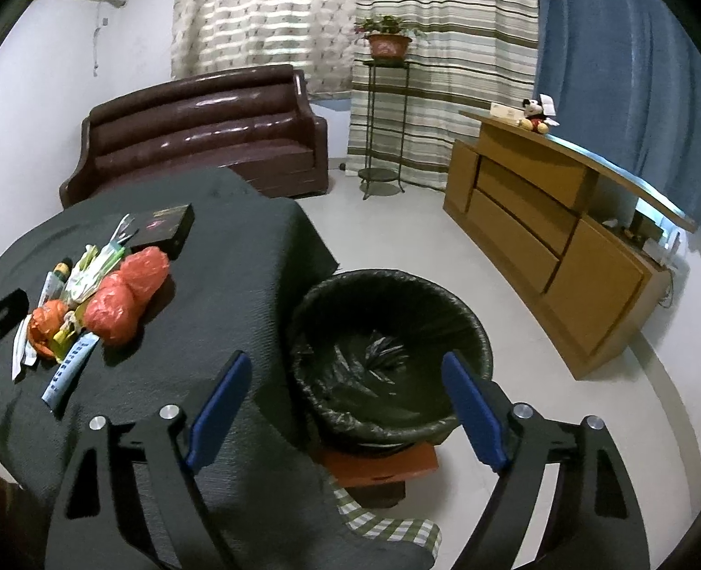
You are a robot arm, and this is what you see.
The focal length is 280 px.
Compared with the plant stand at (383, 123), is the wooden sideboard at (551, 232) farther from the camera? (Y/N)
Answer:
N
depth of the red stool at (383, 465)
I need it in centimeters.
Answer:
Approximately 35.7 cm
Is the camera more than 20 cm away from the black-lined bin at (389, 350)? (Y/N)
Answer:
Y
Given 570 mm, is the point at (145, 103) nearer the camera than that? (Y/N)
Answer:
N
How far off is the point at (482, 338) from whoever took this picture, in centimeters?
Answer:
Approximately 30.3 cm
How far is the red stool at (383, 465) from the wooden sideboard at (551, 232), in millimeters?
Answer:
Approximately 947 mm
